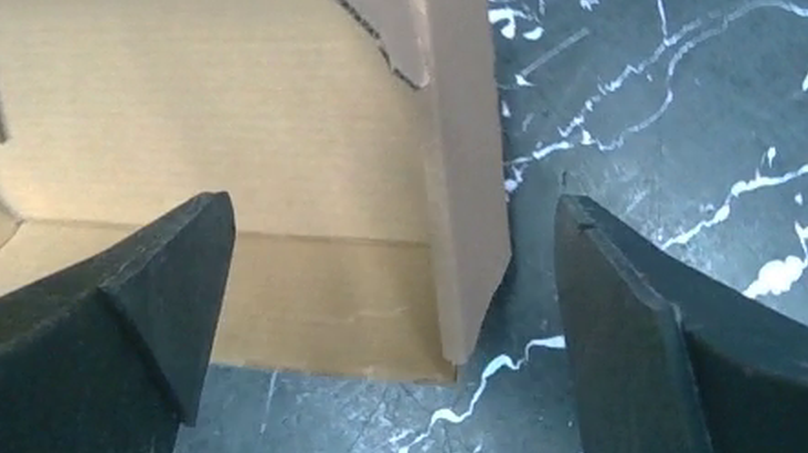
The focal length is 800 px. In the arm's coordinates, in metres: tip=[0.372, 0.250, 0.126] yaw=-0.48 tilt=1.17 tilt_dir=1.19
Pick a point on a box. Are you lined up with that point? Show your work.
Box: at (147, 92)
Spot straight below the gripper: (414, 227)
Offset right in the image: about -0.097 m
Offset up in the image: about 0.052 m
Image right, in the arm's axes = (cos(yaw), sin(yaw)) = (cos(-0.48), sin(-0.48)) = (0.887, -0.462)
Image up, in the arm's axes = (-sin(yaw), cos(yaw)) = (0.462, 0.887)
Move = offset right * image right + offset up * image up = -0.097 * (0.887, -0.462) + 0.052 * (0.462, 0.887) = (-0.062, 0.091) m
Target = tip + move = (0.372, 0.250) + (-0.062, 0.091) = (0.310, 0.341) m
Length of the move = sqrt((-0.062)^2 + 0.091^2) = 0.110 m
Lined up (within 0.02 m)? 0.110 >= 0.02, so no
